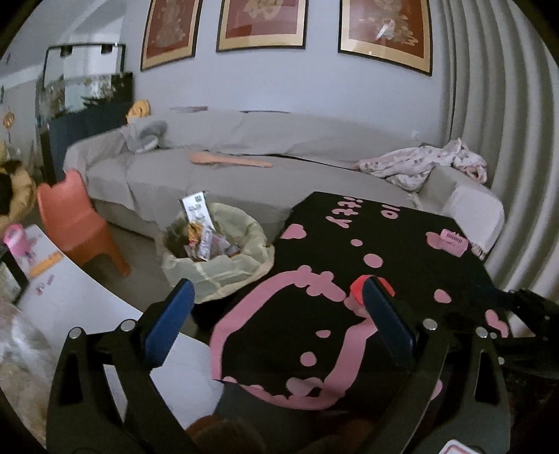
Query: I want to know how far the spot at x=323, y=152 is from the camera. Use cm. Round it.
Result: 120 cm
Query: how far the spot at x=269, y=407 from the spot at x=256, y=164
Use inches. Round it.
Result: 40 in
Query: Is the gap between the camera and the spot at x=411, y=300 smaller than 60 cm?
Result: Yes
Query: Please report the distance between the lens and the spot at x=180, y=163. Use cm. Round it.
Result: 107 cm
